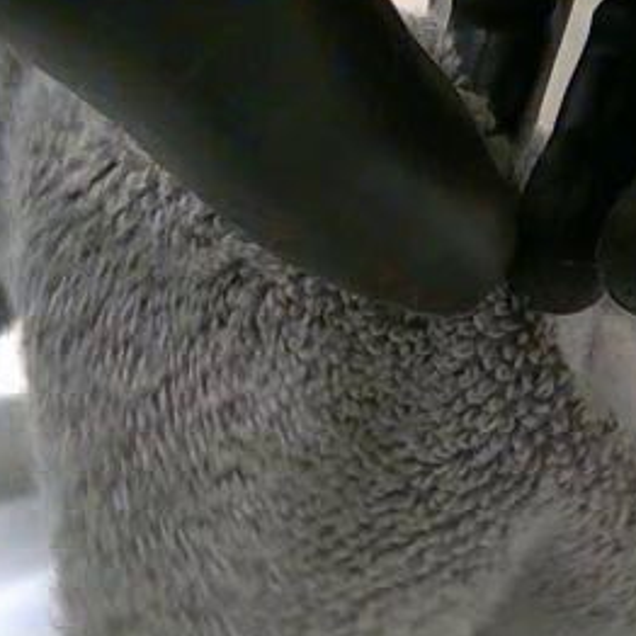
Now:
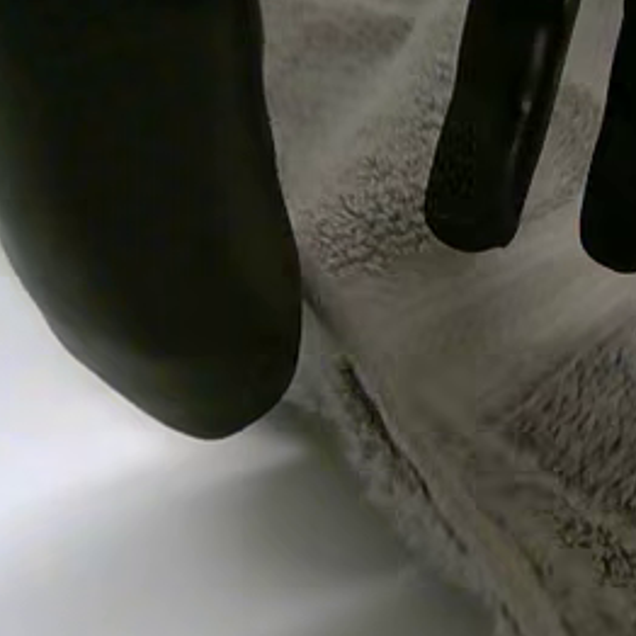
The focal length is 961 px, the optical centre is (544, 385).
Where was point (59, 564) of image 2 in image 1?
out of view
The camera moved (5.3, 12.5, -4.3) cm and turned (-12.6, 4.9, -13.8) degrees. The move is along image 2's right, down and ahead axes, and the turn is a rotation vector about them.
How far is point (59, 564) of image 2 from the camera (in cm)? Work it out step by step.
In image 1: out of view, so can't triangulate
Estimated depth: about 20.7 cm
